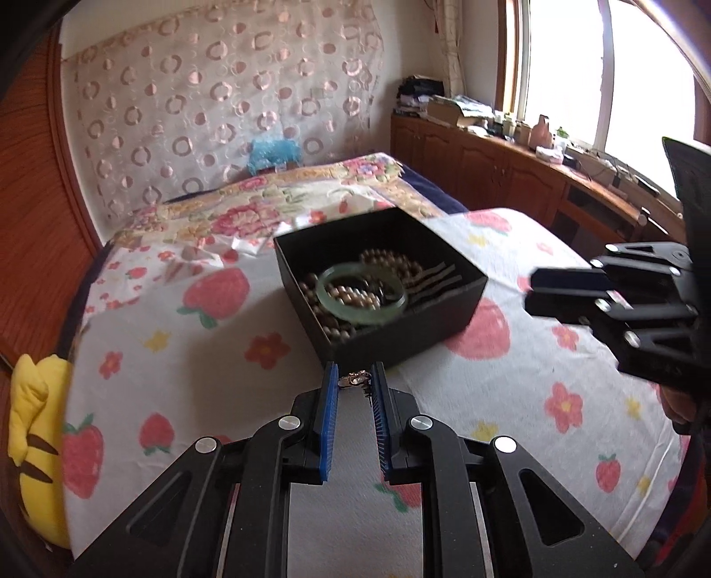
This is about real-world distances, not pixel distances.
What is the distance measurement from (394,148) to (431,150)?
0.476 metres

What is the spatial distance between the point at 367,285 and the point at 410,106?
2.124m

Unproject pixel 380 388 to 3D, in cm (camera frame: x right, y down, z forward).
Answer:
(1.0, 3.3, 10.0)

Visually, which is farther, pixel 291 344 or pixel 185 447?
pixel 291 344

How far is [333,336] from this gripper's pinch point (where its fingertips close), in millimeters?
54

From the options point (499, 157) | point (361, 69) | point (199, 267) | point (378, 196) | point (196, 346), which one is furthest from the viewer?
point (361, 69)

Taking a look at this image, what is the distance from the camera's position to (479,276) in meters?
0.190

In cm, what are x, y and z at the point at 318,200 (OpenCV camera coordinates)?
(-14.5, -40.3, 102.6)

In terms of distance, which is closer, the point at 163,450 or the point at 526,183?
the point at 163,450

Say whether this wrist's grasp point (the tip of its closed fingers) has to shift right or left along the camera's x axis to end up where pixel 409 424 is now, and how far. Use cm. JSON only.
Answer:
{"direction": "right", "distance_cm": 1.7}

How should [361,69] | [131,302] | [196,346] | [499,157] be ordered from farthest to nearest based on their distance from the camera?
1. [361,69]
2. [499,157]
3. [131,302]
4. [196,346]

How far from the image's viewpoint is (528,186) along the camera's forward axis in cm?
108.6

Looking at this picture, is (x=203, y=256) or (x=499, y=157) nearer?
(x=203, y=256)

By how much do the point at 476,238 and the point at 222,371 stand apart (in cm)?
32.7

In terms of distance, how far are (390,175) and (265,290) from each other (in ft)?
3.768

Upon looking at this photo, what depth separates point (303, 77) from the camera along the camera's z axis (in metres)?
1.400

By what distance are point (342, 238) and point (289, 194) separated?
95.2cm

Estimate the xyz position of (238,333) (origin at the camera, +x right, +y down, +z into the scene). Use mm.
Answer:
(-100, 27, 220)

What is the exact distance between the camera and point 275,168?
161.0cm

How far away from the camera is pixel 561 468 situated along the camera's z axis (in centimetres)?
12.8

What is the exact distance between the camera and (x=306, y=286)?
0.727 feet

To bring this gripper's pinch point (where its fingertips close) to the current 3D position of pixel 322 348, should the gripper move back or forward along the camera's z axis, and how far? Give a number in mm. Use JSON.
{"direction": "forward", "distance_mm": 40}

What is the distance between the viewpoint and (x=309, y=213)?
91.8 centimetres

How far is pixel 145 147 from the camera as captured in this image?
121.9 centimetres

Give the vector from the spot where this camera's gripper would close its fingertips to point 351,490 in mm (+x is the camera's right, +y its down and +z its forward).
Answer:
(-2, 78, 5)

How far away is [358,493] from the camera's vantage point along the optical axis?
0.135 m
